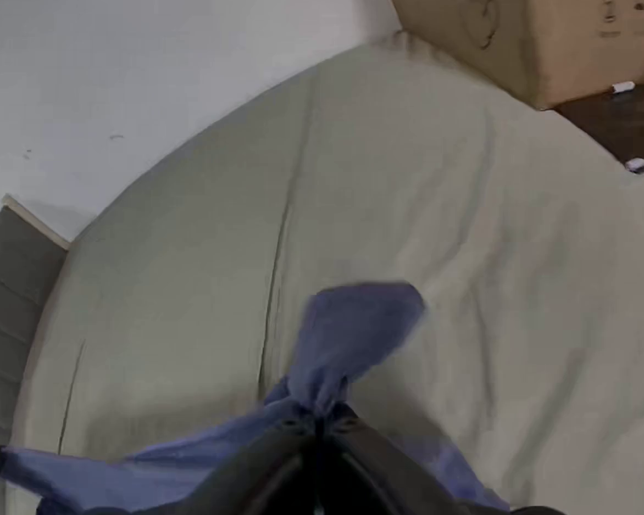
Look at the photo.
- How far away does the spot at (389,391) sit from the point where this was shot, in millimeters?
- 236 millimeters.
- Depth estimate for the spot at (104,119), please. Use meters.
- 0.778 meters.
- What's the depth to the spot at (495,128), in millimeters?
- 353 millimeters.
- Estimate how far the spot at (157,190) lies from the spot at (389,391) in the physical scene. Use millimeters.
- 777 millimeters.
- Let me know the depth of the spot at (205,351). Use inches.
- 13.7 inches.
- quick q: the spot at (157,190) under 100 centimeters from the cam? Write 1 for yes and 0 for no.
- 1
